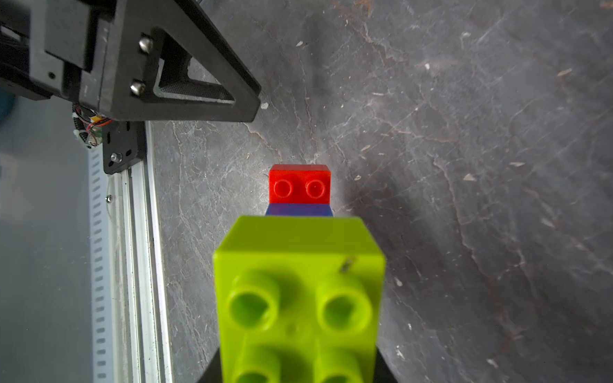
<question>How much distance lies between the spot at pixel (64, 141) and the spot at pixel (492, 352), point to point? In mm, please. A rough figure will do. Answer in a sentence.</question>
<answer>I get 555 mm.</answer>
<question>Between the spot at pixel (154, 335) and the spot at pixel (351, 44), which is further from where the shot was taken? Tell me briefly.</question>
<answer>The spot at pixel (154, 335), I'd say.</answer>
<question>Work out which of the spot at pixel (120, 199) and the spot at pixel (297, 77) is closer to the camera. Answer in a sentence.</question>
<answer>It's the spot at pixel (297, 77).</answer>
<question>Between the spot at pixel (64, 141) and the spot at pixel (400, 36), which is at greater depth? Answer in a sentence.</question>
<answer>The more distant is the spot at pixel (64, 141).</answer>
<question>How far away from the viewer does the spot at pixel (492, 352) sit? In mm, please. A rough figure will do. Tell me briefly.</question>
<answer>Depth: 136 mm.</answer>
